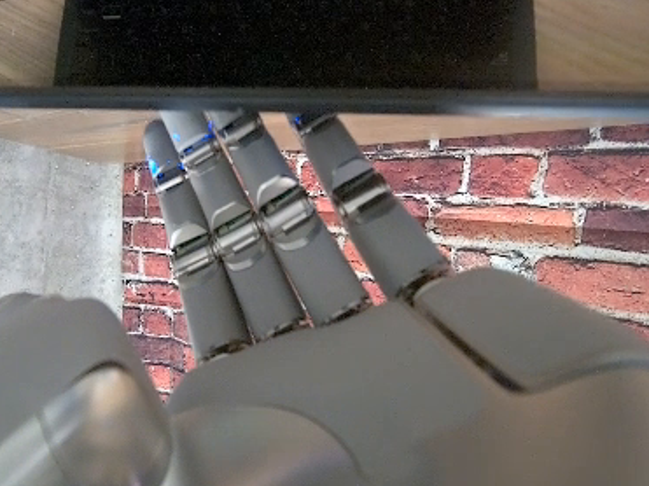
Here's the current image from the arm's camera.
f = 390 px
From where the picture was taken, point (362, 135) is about 68 cm away.
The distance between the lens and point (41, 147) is 81 cm.
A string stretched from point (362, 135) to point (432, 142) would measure 11 cm.
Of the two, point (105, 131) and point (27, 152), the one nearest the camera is point (105, 131).
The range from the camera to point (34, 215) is 81 cm.
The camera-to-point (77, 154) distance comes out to 88 cm.
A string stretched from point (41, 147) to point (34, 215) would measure 15 cm.
